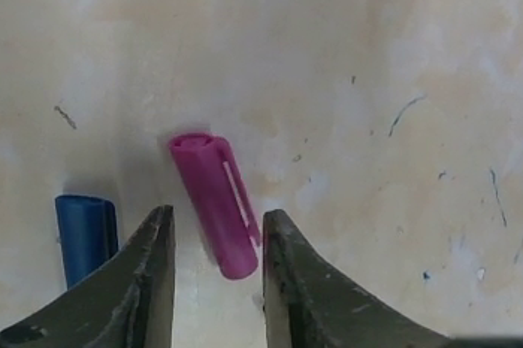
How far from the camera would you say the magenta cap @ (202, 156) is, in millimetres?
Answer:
around 149 mm
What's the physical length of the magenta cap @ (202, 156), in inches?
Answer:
around 1.7 in
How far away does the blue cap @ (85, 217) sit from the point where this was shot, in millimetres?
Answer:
around 138 mm
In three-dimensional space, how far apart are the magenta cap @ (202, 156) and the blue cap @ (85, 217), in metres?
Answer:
around 0.033 m
